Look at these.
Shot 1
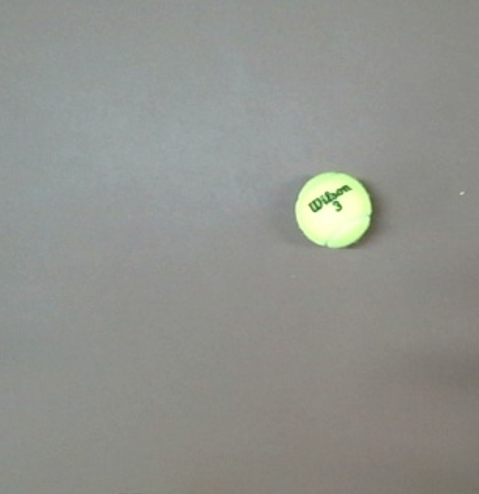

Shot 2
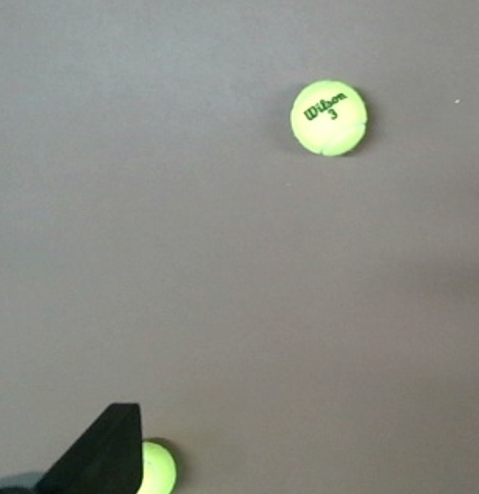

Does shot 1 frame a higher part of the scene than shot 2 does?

yes

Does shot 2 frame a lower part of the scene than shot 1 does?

yes

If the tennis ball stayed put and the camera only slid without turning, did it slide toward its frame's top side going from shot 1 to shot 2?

no

